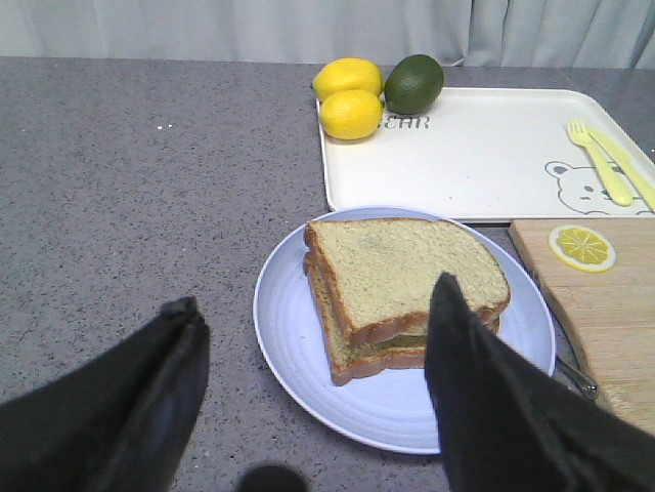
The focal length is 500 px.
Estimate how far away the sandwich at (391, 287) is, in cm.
38.6
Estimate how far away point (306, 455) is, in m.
0.324
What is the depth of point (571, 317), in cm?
40.0
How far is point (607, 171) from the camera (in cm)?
56.4
